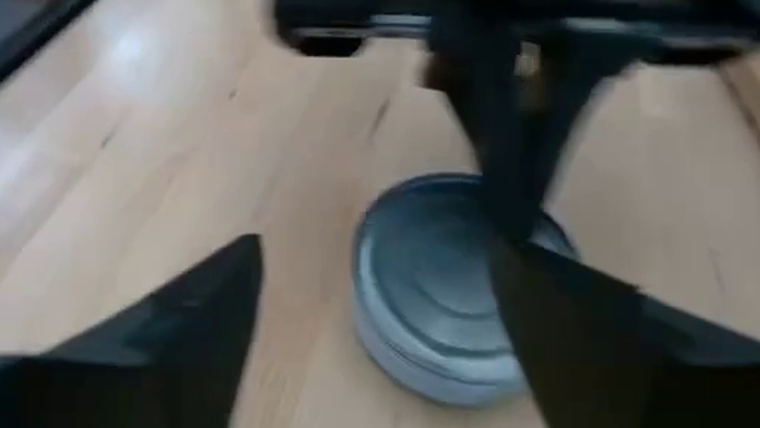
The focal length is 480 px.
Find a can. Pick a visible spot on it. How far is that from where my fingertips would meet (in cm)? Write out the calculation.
Where the fingertips would meet: pixel (377, 264), depth: about 10.9 cm
Can: pixel (427, 316), depth: about 16.9 cm
Forward = object depth - fingertip depth = 16.9 - 10.9 = 6.0 cm
Right of the fingertips: about 2.3 cm
Down from the fingertips: about 2.8 cm
Distance = sqrt(forward^2 + right^2 + down^2) = sqrt(6.0^2 + 2.3^2 + 2.8^2) = 7.0 cm
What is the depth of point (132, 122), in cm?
27.8
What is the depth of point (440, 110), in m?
0.282
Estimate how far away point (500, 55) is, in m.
0.162
